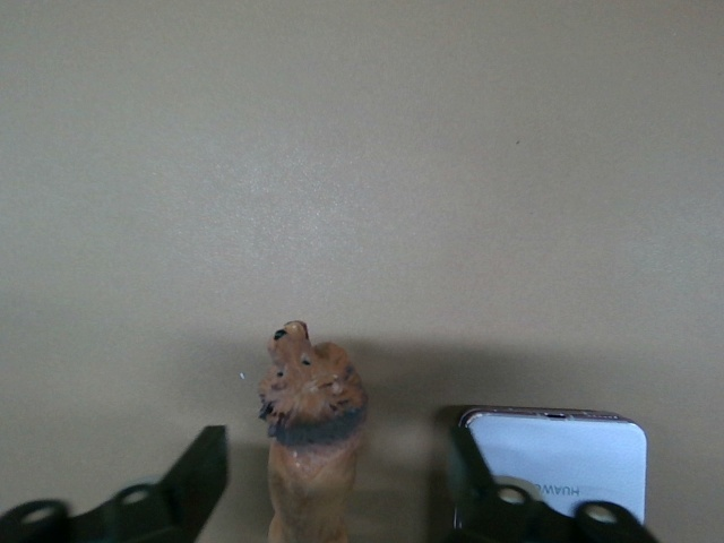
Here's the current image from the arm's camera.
Input: Work out how much the end effector should move sideways and vertically to point at the lion statue seen at (308, 436). Measure in metres.
Output: Left by 0.006 m, then up by 0.020 m.
